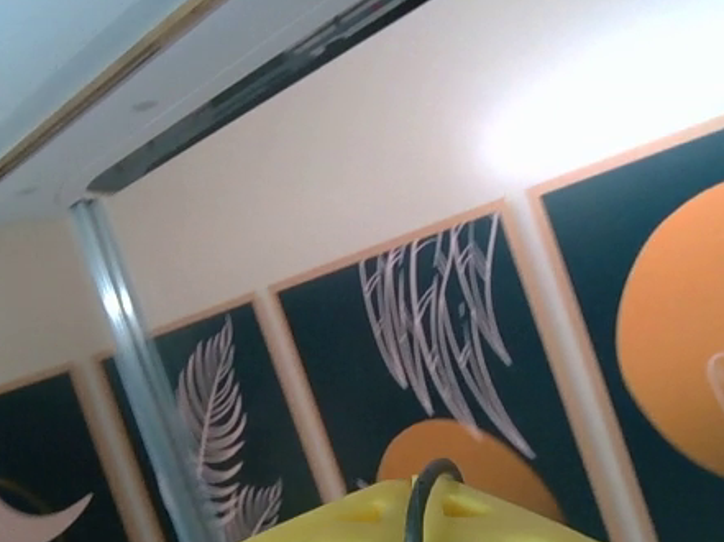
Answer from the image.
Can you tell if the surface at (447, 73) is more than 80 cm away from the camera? no
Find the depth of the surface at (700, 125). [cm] Roughly 49.2 cm.
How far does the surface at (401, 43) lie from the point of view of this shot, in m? Looks like 0.630 m.
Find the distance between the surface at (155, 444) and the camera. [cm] Roughly 92.5 cm from the viewpoint.
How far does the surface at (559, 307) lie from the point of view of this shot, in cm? Depth: 58.8 cm.
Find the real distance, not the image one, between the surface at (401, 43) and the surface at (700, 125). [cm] Around 28.6 cm.
